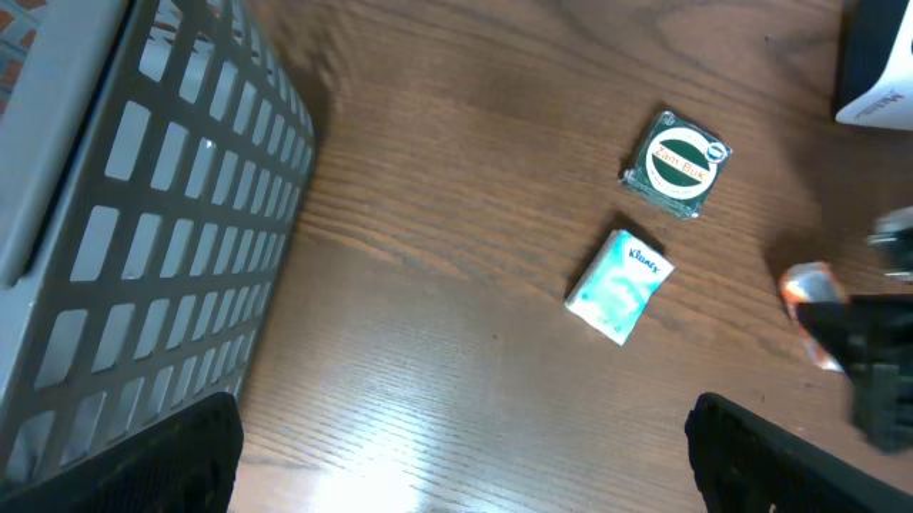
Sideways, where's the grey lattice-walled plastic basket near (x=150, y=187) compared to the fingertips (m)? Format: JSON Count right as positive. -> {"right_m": -0.117}
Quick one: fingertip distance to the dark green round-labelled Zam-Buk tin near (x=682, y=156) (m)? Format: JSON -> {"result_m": 0.335}
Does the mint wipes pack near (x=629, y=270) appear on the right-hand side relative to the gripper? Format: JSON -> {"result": true}
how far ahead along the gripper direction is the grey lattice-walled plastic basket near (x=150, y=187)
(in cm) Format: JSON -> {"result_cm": 9.7}
